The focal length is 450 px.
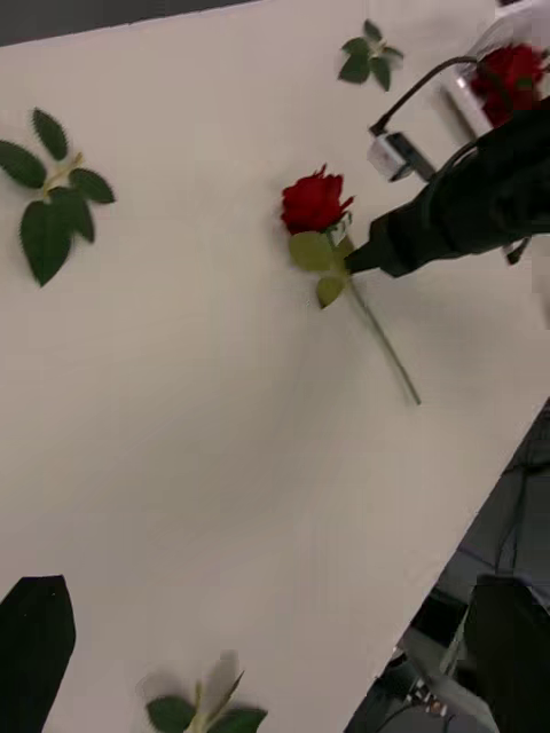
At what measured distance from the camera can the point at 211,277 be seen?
479 mm

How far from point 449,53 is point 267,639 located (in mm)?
987

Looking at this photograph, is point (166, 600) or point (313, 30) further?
point (313, 30)

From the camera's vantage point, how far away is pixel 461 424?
0.608 m

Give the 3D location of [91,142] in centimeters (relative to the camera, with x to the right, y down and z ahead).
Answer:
(-18.2, -22.6, 44.9)

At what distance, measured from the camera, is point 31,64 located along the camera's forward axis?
1.438 ft

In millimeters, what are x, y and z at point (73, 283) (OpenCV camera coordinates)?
(-181, -76, 409)

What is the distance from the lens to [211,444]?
1.430 feet

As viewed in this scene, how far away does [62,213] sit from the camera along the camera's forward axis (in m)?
0.413

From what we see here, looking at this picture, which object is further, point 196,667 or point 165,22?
point 165,22

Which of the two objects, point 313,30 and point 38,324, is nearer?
point 38,324

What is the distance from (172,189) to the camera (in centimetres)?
48.0

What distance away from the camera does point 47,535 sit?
355mm

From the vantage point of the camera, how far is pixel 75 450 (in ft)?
1.240

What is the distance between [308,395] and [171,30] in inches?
18.26

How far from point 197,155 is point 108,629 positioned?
0.478m

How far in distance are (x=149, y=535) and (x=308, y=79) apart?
0.618 metres

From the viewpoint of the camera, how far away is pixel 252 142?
1.800 feet

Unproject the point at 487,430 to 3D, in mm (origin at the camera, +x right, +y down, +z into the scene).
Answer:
(304, 90, 632)

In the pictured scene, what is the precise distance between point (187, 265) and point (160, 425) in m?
0.169

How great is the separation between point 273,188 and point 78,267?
10.10 inches
